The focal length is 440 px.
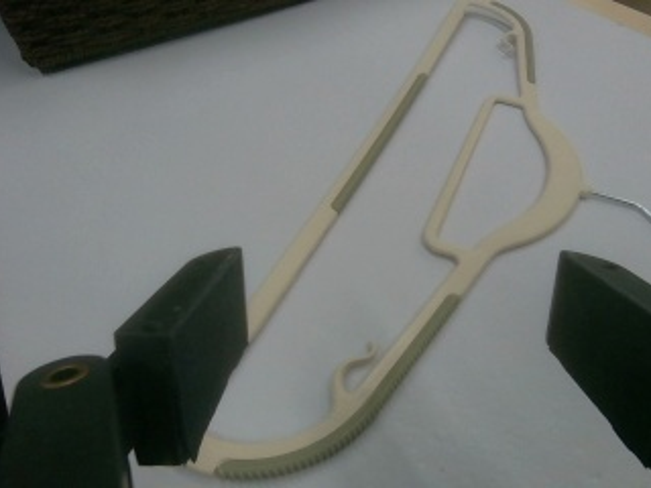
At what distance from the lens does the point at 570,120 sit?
0.28 metres

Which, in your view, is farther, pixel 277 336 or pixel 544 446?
pixel 277 336

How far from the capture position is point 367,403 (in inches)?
6.76

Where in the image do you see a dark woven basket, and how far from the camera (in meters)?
(119, 31), 0.344 meters

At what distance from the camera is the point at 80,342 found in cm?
19.9

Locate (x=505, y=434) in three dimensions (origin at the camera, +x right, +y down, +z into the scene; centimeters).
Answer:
(6.9, 7.3, 16.4)

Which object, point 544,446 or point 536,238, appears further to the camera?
point 536,238

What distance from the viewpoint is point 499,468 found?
157 mm

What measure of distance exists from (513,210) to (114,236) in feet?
0.70

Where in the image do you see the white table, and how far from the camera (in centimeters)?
(110, 173), 26.8 centimeters

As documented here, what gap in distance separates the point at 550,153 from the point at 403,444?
0.651ft

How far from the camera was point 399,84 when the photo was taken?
12.58 inches

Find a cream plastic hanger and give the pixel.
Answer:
(495,173)

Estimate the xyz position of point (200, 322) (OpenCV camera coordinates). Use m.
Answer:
(-0.021, 0.013, 0.077)

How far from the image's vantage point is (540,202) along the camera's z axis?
23.8 cm

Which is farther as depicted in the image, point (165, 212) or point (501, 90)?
point (501, 90)

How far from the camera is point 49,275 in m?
0.22

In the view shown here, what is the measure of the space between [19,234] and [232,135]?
128mm

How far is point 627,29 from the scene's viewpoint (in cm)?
36.5

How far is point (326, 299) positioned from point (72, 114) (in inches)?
8.95
